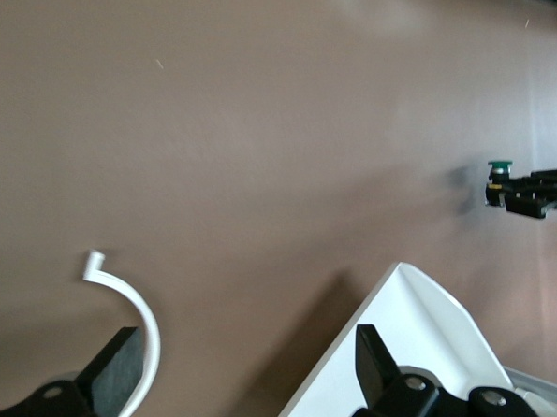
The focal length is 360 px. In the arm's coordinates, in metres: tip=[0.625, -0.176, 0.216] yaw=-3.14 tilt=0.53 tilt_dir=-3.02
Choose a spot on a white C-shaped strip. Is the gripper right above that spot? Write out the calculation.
White C-shaped strip: pixel (93, 274)
Where the gripper would land: (147, 254)
Gap right in the picture: about -0.052 m
Gap up in the picture: about -0.011 m
Picture right, in the arm's axes = (cos(yaw), sin(yaw)) = (cos(-3.14), sin(-3.14)) = (-1.000, -0.002)
Picture up, in the arm's axes = (-sin(yaw), cos(yaw)) = (0.002, -1.000)
Move = gap right * picture right + gap up * picture up = -0.052 * (-1.000, -0.002) + (-0.011) * (0.002, -1.000) = (0.052, 0.011) m
Goal = tip + move = (0.625, -0.176) + (0.052, 0.011) = (0.677, -0.165) m
Distance to move = sqrt(0.052^2 + 0.011^2) = 0.053 m
Lined up (within 0.02 m)? 0.053 >= 0.02, so no
